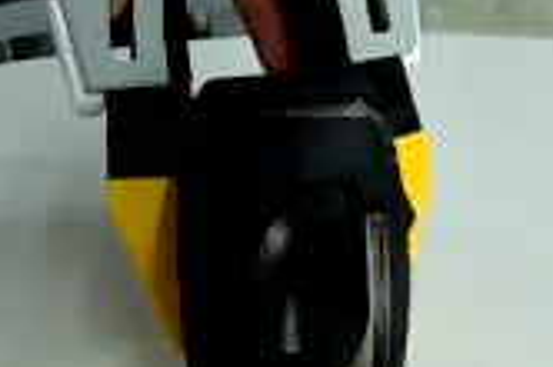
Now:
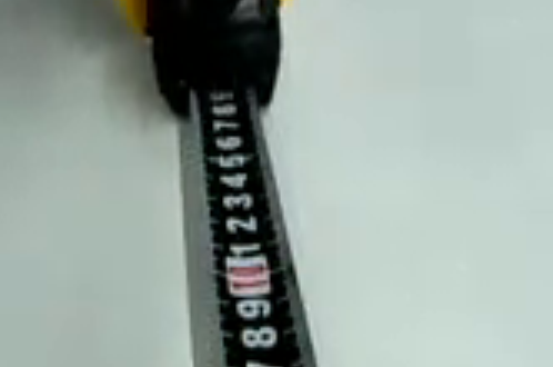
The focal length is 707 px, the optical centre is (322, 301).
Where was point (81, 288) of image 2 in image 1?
out of view
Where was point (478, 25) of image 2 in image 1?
out of view
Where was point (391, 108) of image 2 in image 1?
out of view
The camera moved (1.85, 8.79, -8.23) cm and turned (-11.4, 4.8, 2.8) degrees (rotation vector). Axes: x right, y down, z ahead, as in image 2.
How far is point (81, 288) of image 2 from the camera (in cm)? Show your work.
In image 1: out of view, so can't triangulate
Estimated depth ≈ 19.3 cm
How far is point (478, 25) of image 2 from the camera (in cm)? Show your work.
In image 1: out of view, so can't triangulate
Estimated depth ≈ 30.7 cm
